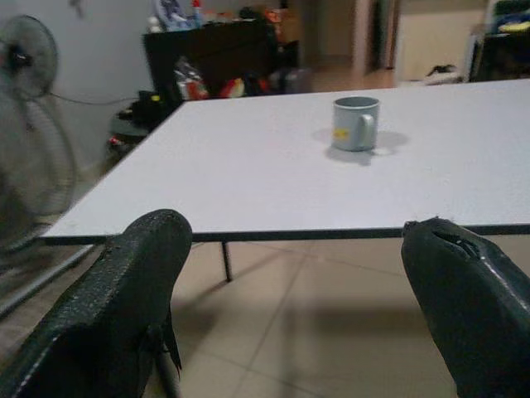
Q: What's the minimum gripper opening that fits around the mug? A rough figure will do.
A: Roughly 7 cm
